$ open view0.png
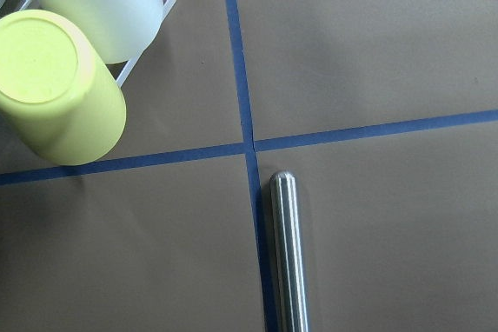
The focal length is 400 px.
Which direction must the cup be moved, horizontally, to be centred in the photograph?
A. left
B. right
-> B
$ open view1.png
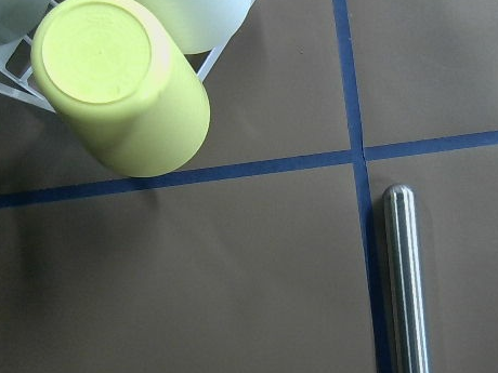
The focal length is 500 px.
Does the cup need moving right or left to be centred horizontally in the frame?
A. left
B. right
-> B
